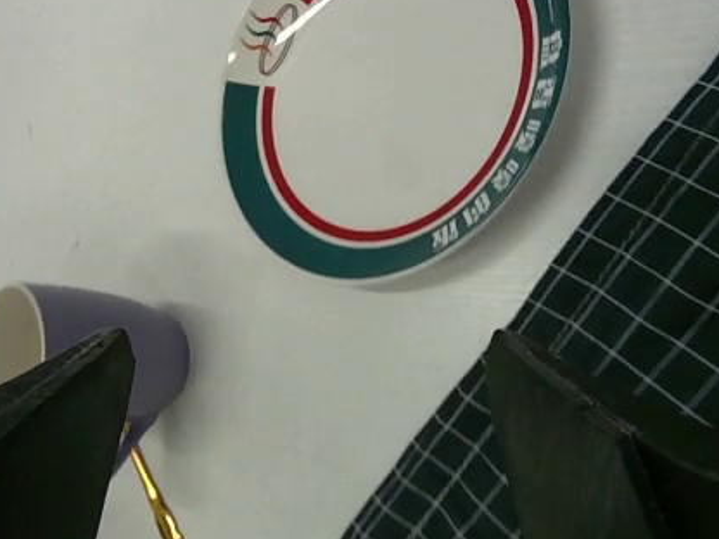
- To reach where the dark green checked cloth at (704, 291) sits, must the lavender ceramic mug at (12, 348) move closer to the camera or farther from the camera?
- Closer.
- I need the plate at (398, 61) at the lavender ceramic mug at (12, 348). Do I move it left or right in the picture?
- Left.
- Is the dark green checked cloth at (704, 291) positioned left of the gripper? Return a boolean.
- False
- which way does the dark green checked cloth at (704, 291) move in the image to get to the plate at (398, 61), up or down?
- Up.
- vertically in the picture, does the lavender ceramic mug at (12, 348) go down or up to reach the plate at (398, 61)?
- Up.
